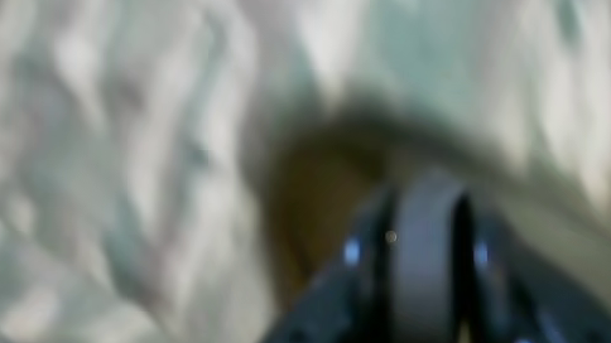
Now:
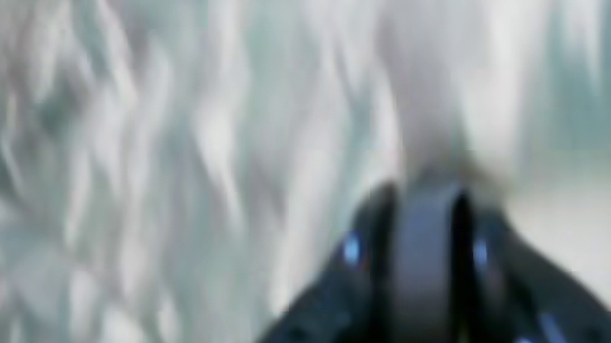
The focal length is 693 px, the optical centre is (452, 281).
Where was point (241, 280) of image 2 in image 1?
[104, 177]
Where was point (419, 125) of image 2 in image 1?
[268, 45]
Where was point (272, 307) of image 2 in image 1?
[134, 198]
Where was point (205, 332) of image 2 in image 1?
[66, 221]
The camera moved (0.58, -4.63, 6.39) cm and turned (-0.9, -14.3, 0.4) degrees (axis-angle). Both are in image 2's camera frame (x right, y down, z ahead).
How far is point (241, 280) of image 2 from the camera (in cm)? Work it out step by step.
Match in image 1: (104, 177)
Lens distortion: small
Without the rotation = (104, 177) rotated by (0.9, 14.3, -0.4) degrees = (299, 177)
Shift in y = 177 - 280 = -103 px
Pixels from centre = 177 - 281 = -104 px
Depth = (focal length · move down - pixels from centre · move ahead) / shift = (693 · (-4.63) - (-104) · 6.39) / (-103) = (-3208.59 - (-664.56)) / (-103) = -2544.03 / (-103) = 24.7 cm
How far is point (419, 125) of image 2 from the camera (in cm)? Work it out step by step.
Match in image 1: (268, 45)
Lens distortion: small
Without the rotation = (268, 45) rotated by (0.9, 14.3, -0.4) degrees = (443, 42)
Shift in y = 42 - 125 = -83 px
Pixels from centre = 42 - 281 = -239 px
Depth = (focal length · move down - pixels from centre · move ahead) / shift = (693 · (-4.63) - (-239) · 6.39) / (-83) = (-3208.59 - (-1527.21)) / (-83) = -1681.38 / (-83) = 20.3 cm
